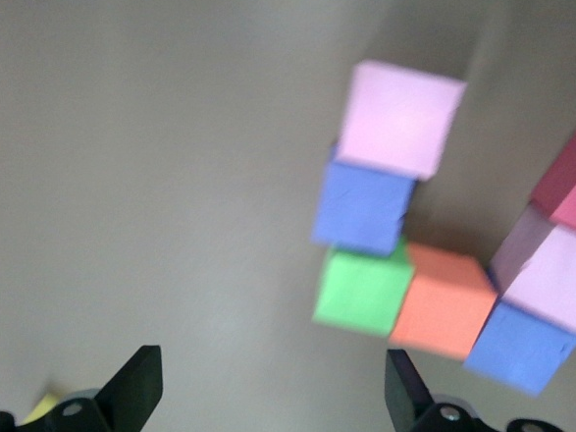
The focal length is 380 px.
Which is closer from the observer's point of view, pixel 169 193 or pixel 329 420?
pixel 169 193

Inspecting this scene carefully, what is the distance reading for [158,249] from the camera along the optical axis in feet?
1.20

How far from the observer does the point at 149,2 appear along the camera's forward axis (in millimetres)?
287

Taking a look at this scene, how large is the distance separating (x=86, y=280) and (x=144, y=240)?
0.09 meters

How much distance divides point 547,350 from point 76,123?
0.42 m

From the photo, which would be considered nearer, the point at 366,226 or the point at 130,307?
the point at 366,226

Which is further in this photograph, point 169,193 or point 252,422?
point 252,422

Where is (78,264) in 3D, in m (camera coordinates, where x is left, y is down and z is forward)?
(0.212, 0.049, 0.386)

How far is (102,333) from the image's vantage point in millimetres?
415

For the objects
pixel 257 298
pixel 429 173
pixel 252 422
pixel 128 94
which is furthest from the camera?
pixel 252 422

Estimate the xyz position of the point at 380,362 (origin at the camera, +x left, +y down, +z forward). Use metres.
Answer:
(-0.093, 0.148, 0.376)

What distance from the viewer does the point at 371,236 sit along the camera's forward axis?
26.6 centimetres

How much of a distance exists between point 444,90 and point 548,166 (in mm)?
128

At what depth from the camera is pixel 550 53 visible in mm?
259

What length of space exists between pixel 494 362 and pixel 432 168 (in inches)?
6.51

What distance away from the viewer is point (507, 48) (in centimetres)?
26.2

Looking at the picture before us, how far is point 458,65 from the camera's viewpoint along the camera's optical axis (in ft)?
0.89

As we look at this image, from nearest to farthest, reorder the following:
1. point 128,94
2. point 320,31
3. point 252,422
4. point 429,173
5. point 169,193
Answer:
1. point 429,173
2. point 320,31
3. point 128,94
4. point 169,193
5. point 252,422

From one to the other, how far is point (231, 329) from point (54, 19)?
307 millimetres

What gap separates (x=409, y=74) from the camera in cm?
22.8

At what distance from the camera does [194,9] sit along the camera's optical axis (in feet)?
0.93

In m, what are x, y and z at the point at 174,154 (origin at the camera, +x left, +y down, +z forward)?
(0.097, -0.052, 0.327)

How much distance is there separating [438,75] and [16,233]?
413 millimetres
